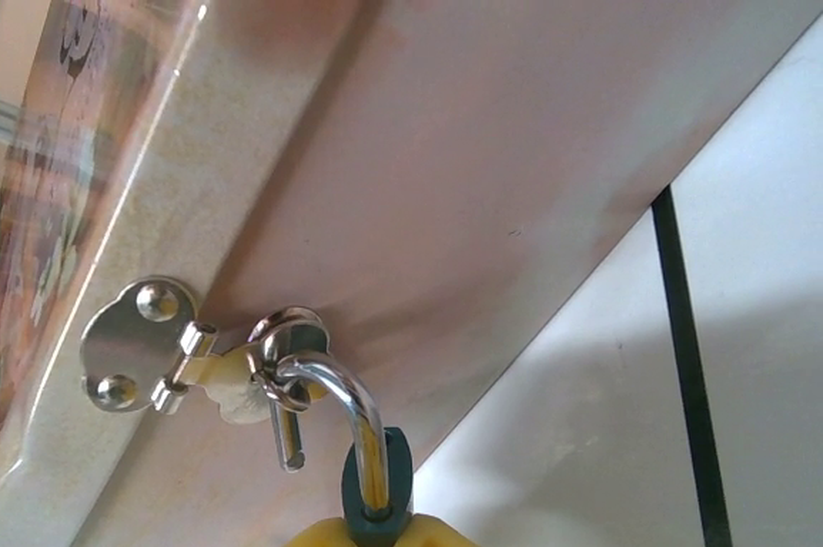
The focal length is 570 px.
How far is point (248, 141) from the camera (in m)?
0.066
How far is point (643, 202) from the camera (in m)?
0.103
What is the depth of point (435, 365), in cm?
11.2
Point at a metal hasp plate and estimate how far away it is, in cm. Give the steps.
Pixel: (130, 342)
Edge pixels: (95, 316), (173, 368)
Span in the image = √((173 - 95)² + (368 - 316)²) = 94 px
True span ≈ 1.3 cm
Distance from the camera = focal length × true span / span in the image = 570 × 1.3 / 94 = 7.9 cm
